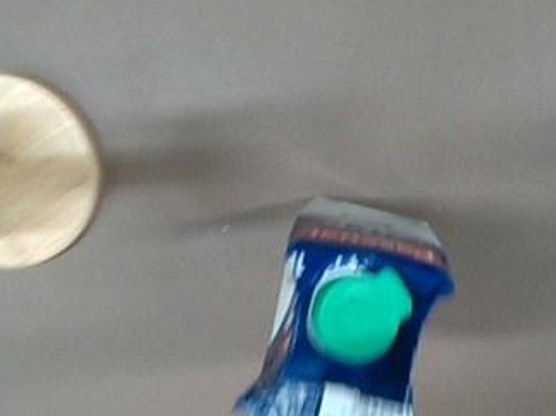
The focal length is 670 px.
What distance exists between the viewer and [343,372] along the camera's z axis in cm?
23.6

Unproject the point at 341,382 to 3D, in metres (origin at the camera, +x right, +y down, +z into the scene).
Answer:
(0.023, 0.063, 0.236)

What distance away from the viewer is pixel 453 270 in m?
0.426

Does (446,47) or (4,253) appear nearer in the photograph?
(446,47)

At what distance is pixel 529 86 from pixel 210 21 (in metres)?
0.202

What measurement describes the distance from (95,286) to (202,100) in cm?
14.4

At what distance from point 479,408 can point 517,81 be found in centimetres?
21.6

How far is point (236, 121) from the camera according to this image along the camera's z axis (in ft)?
1.420

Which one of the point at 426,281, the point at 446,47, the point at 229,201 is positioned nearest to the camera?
the point at 426,281

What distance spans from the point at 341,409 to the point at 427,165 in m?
0.222

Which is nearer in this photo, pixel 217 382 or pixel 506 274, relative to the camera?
pixel 506 274

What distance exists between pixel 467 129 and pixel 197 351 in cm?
23.0

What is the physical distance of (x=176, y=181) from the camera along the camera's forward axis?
44.2 cm

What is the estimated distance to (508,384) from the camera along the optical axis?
1.408 feet

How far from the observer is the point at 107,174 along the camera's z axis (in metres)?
0.447

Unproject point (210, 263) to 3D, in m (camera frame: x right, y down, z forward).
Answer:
(-0.044, 0.038, 0.445)

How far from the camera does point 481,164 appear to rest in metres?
0.416

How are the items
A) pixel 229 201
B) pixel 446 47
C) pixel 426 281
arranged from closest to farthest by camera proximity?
pixel 426 281, pixel 446 47, pixel 229 201

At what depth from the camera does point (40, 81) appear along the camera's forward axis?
443mm

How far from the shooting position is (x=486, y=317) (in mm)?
426

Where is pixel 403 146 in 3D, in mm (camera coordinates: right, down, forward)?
(80, -38, 421)

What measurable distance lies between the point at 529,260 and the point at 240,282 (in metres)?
0.190

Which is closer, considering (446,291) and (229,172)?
(446,291)
